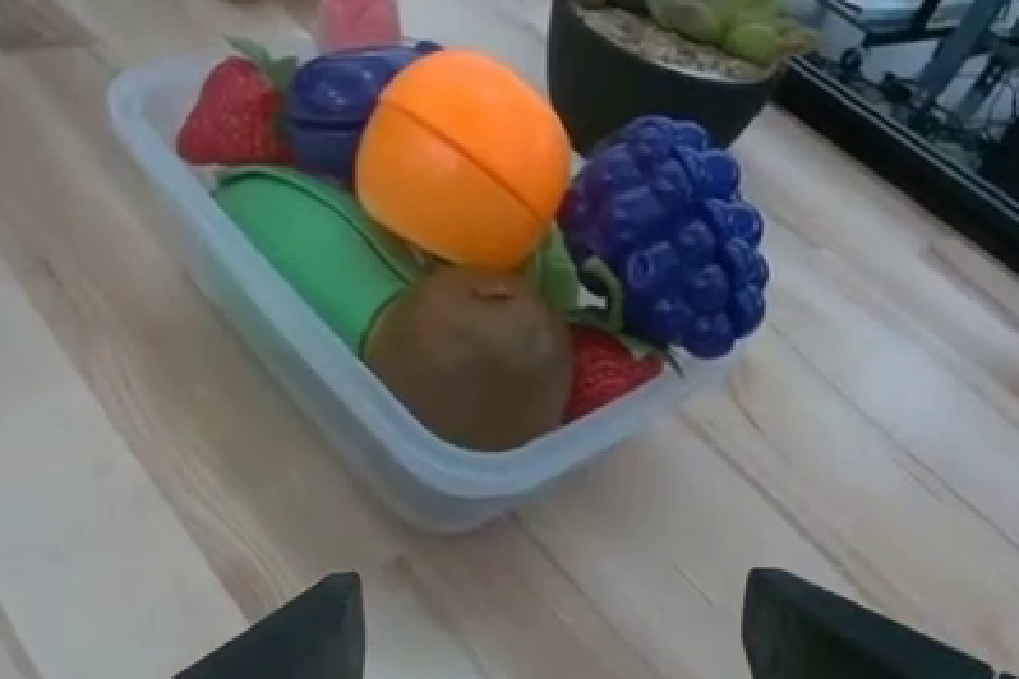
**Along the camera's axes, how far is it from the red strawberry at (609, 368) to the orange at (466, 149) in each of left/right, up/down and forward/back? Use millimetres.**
left: 36, up: 48, back: 20

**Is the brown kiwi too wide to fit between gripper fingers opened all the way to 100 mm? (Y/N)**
N

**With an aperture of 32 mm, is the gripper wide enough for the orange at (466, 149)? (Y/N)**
N

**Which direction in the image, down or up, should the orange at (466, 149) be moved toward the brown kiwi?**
down

